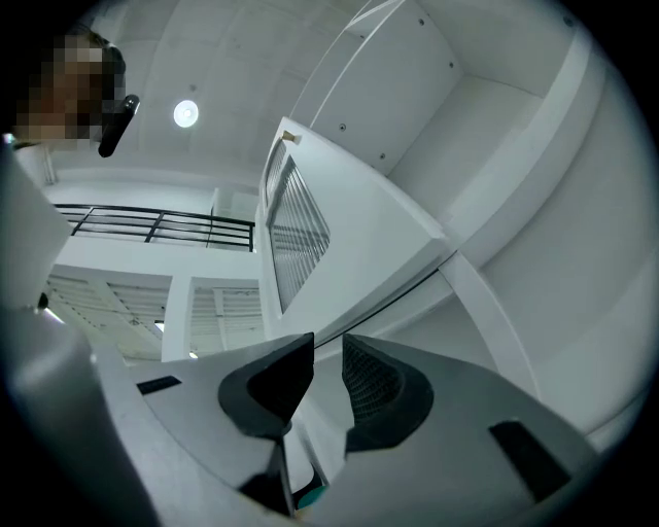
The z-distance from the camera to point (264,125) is 2.34 meters.
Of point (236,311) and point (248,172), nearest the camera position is point (236,311).
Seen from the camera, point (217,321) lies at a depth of 2.31 meters.
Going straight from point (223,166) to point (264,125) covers 1.20 meters.
